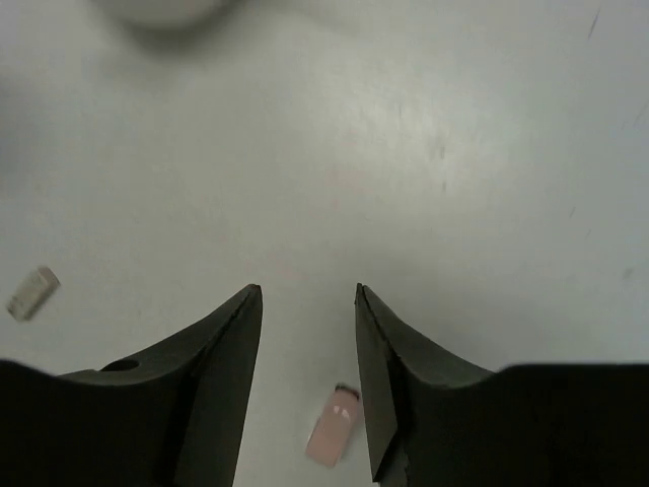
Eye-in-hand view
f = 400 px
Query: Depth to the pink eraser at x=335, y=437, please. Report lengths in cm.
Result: Looks like 30.9 centimetres.
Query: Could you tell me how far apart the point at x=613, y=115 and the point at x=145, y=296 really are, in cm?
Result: About 36.4 centimetres apart.
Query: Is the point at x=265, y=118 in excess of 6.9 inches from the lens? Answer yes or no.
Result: yes
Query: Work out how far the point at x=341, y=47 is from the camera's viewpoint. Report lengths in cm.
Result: The point at x=341, y=47 sits about 27.5 centimetres away.
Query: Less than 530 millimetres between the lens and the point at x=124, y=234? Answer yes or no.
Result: yes
